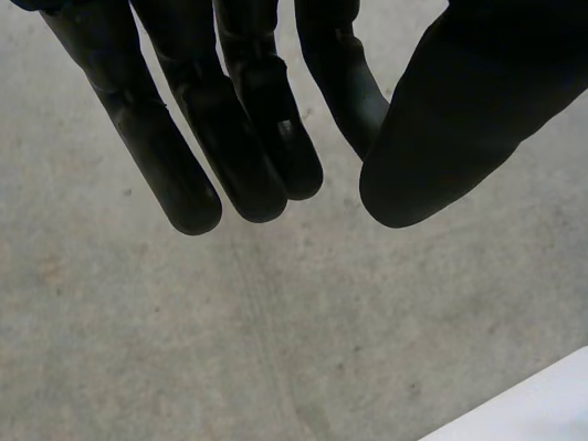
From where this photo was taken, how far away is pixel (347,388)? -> About 66.0 cm.
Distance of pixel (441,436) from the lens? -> About 66.2 cm.
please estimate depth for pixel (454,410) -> About 71.4 cm.
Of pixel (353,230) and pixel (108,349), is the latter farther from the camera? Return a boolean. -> False
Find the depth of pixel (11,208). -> About 56.7 cm.
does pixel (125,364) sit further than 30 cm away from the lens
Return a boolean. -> True
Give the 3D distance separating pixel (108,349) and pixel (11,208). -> About 22.1 cm.
